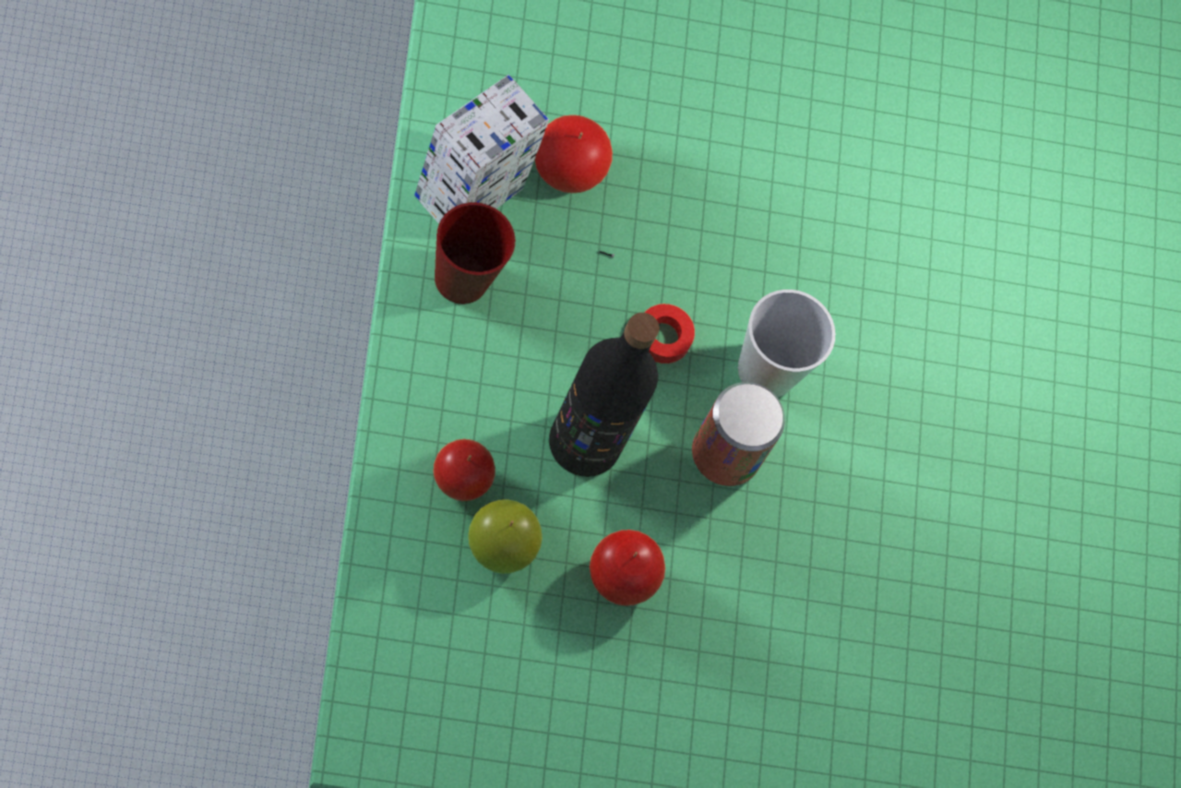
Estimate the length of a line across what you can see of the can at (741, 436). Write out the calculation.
True size ≈ 7.2 cm
Edges: (707, 414), (768, 453)
Size in pixels = sqrt((768 - 707)^2 + (453 - 414)^2) = 72 px
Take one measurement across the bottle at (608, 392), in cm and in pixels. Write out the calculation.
True size ≈ 7.3 cm
Edges: (576, 376), (643, 410)
Size in pixels = sqrt((643 - 576)^2 + (410 - 376)^2) = 75 px
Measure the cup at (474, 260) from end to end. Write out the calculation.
True size ≈ 10.5 cm
Edges: (472, 301), (477, 202)
Size in pixels = sqrt((477 - 472)^2 + (301 - 202)^2) = 99 px
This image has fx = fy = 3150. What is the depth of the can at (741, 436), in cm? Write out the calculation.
Distance = focal length * true size / size in pixels = 3150 * 7.2 / 72 = 315.0 cm
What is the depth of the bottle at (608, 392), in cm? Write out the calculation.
Distance = focal length * true size / size in pixels = 3150 * 7.3 / 75 = 306.6 cm
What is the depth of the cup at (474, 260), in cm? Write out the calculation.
Distance = focal length * true size / size in pixels = 3150 * 10.5 / 99 = 334.1 cm
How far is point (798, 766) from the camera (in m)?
3.136
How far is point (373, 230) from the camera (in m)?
4.300
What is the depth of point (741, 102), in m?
3.407
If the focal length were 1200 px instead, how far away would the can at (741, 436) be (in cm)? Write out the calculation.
Distance = focal length * true size / size in pixels = 1200 * 7.2 / 72 = 120.0 cm
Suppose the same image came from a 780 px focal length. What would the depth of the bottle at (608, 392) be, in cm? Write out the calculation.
Distance = focal length * true size / size in pixels = 780 * 7.3 / 75 = 75.9 cm
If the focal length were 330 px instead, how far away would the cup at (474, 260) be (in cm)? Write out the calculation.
Distance = focal length * true size / size in pixels = 330 * 10.5 / 99 = 35.0 cm
